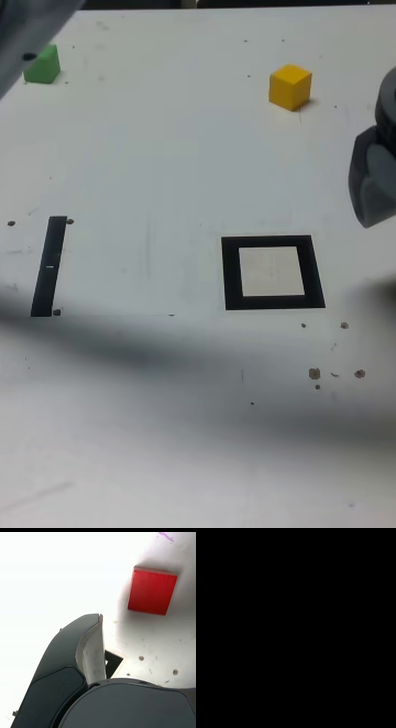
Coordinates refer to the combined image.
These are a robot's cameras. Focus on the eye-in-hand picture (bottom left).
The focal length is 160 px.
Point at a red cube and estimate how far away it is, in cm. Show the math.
Pixel: (152, 591)
Opposite edges: (129, 587), (172, 594)
Size in pixels = √((172 - 129)² + (594 - 587)²) = 44 px
Real size ≈ 4.2 cm
Depth = focal length · real size / size in pixels = 160 · 4.2 / 44 = 15.3 cm
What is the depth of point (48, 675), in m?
0.073
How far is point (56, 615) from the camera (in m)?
0.232
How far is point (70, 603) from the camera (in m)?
0.220
